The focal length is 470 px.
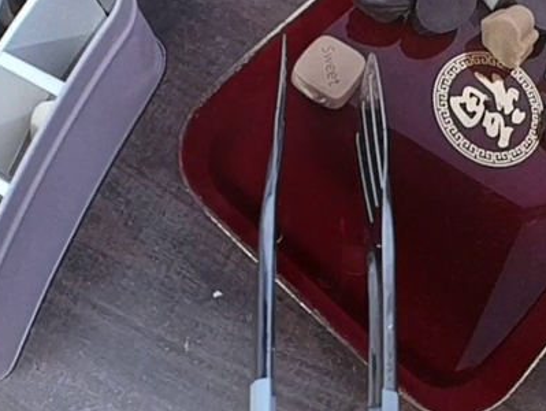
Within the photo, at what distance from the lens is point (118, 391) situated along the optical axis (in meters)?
0.181

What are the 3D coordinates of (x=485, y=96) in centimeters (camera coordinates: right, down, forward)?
(9.4, -5.0, 18.9)

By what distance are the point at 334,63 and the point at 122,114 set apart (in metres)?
0.089

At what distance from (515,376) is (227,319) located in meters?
0.119

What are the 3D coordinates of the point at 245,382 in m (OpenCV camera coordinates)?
(-0.012, 0.072, 0.180)

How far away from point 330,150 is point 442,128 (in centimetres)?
5.0

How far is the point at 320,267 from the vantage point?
18.3 cm

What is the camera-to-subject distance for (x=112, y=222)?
0.192 meters

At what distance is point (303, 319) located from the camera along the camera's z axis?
0.598 feet

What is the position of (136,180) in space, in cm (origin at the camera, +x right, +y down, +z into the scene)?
(-5.9, -1.1, 19.4)

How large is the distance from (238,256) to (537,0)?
17.8cm

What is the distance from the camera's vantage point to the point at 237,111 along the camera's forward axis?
0.192m

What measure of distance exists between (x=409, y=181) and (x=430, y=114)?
32 mm

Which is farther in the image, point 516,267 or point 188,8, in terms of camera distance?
point 188,8

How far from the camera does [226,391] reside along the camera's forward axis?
0.179m

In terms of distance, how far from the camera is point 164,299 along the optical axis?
0.186 meters

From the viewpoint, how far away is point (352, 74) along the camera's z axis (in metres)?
0.183

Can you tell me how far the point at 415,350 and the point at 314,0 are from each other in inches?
5.90

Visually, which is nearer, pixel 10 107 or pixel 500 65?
pixel 10 107

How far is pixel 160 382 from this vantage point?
181 mm

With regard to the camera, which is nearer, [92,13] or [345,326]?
[345,326]
